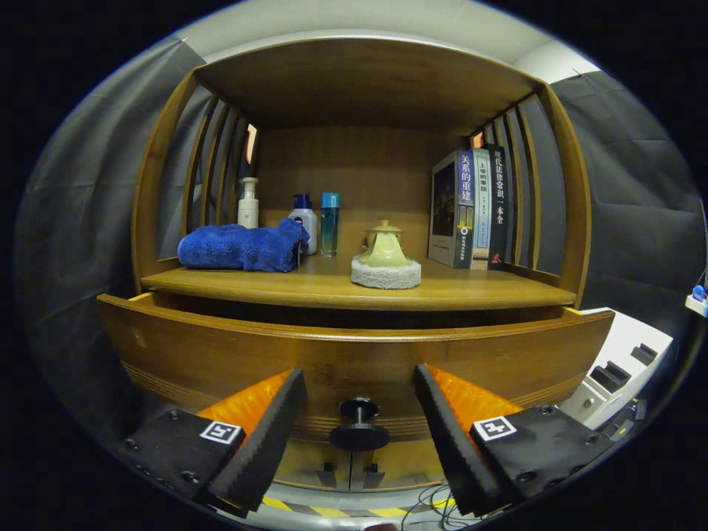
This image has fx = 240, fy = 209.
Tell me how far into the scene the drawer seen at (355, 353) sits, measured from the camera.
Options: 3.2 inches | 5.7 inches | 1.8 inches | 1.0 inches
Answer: 5.7 inches
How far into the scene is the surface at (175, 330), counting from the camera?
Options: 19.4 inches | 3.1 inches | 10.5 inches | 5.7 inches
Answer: 5.7 inches
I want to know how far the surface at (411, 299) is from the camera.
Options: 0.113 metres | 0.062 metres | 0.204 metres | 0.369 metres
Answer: 0.204 metres
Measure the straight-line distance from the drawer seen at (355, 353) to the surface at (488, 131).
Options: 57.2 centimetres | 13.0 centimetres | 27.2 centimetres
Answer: 57.2 centimetres
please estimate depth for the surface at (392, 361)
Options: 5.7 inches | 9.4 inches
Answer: 5.7 inches
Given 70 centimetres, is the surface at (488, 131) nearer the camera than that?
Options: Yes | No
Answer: Yes
